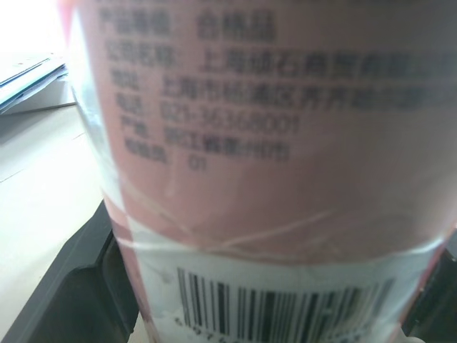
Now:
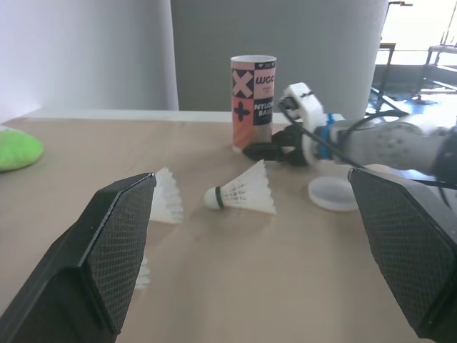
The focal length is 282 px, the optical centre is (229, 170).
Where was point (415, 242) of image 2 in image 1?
on the gripper
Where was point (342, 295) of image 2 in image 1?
out of view
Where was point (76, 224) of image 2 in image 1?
on the gripper
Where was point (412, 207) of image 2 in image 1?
on the gripper
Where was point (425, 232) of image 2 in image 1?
on the gripper
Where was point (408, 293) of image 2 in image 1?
on the gripper
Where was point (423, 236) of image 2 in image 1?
on the gripper
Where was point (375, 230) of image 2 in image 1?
on the gripper
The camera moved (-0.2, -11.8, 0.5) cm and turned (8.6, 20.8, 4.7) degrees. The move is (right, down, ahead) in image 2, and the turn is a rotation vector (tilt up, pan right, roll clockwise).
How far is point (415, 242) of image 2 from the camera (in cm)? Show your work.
In image 1: it moves with the camera, so can't triangulate
Depth ≈ 6.7 cm
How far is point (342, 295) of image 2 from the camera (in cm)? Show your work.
In image 1: out of view, so can't triangulate
Depth ≈ 21.5 cm
